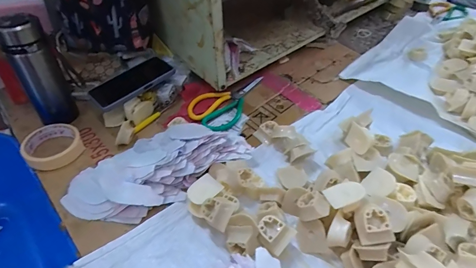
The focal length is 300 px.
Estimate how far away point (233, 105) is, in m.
0.616
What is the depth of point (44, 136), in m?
0.518
